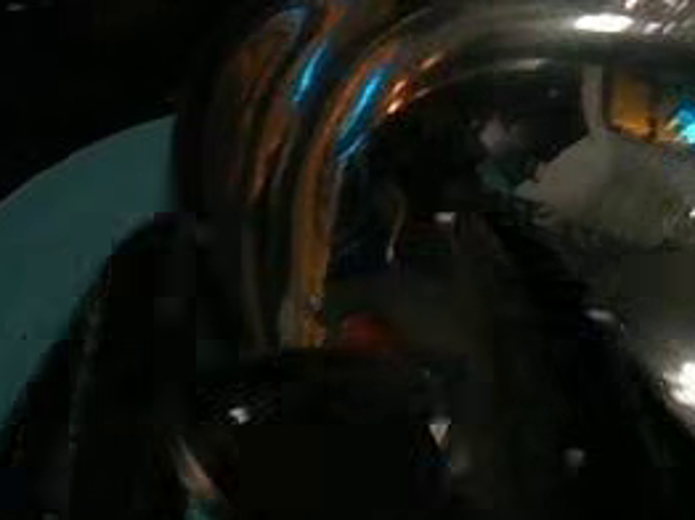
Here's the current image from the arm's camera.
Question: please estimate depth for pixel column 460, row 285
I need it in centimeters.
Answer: Estimated at 10.0 centimeters.

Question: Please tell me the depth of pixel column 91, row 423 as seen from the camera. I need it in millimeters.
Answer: Somewhere near 78 millimeters.

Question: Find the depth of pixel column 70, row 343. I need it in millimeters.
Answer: 87 millimeters or so.

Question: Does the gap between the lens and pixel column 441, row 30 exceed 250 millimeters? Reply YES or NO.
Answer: NO

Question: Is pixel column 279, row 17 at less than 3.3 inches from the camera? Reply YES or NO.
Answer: NO

